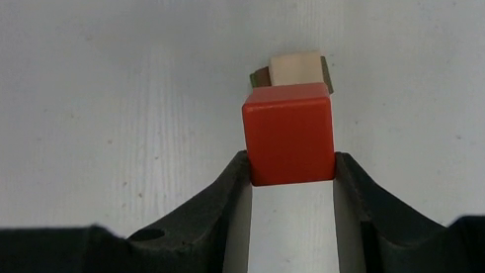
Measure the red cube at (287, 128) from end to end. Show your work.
Physical size ≈ 3.6 cm
Edges: (284, 86), (292, 183)
Size in the image = sqrt((292 - 284)^2 + (183 - 86)^2) = 97 px
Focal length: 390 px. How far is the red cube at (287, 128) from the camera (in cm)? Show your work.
Distance = focal length * physical size / size in the image = 390 * 3.6 / 97 = 14.5 cm
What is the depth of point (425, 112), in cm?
33.3
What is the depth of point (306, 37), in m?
0.325
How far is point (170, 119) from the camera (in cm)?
31.8
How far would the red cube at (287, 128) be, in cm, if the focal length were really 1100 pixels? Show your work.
Distance = focal length * physical size / size in the image = 1100 * 3.6 / 97 = 40.8 cm
